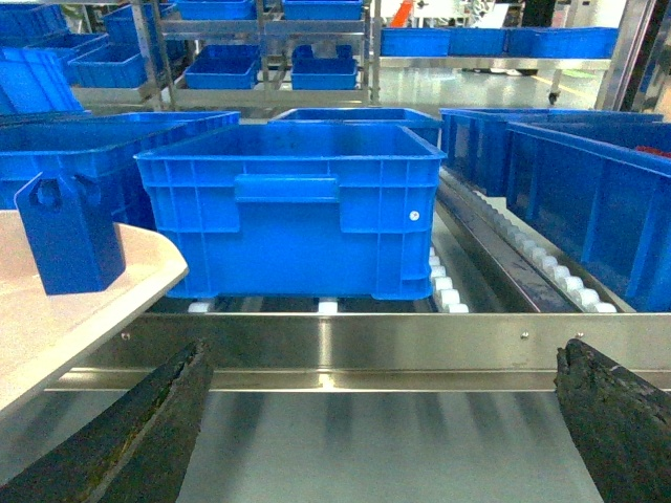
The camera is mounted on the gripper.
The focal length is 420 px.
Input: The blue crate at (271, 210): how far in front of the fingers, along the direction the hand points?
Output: 33.0 centimeters
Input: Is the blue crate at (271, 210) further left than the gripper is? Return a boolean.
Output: true
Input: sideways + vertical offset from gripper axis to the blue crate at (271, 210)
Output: 9.1 centimeters to the left / 10.7 centimeters down
